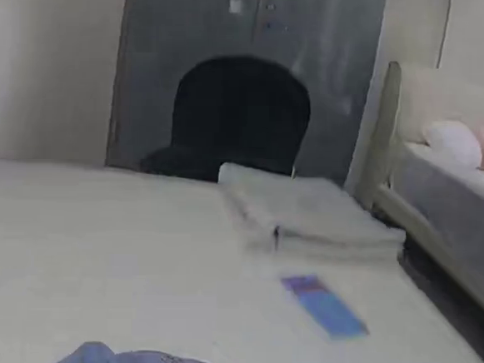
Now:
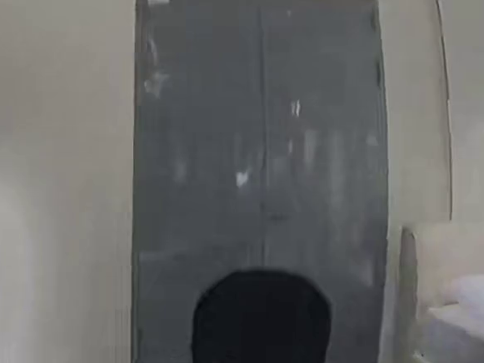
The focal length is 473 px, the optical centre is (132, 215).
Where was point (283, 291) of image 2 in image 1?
[267, 80]
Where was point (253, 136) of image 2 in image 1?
out of view
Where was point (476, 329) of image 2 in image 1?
[444, 167]
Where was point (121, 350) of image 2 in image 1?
[99, 135]
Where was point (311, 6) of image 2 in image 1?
out of view
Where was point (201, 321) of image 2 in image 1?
[184, 97]
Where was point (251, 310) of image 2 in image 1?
[234, 92]
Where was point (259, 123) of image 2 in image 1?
out of view
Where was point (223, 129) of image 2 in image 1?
out of view
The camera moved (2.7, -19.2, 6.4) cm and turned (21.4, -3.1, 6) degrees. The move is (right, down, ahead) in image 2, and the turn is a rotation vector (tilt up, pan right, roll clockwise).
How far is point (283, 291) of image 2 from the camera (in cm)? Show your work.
In image 1: (267, 80)
Lens distortion: too large to triangulate
Estimated depth ≈ 161.6 cm
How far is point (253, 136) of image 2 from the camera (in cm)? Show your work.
In image 1: out of view, so can't triangulate
Estimated depth ≈ 248.9 cm
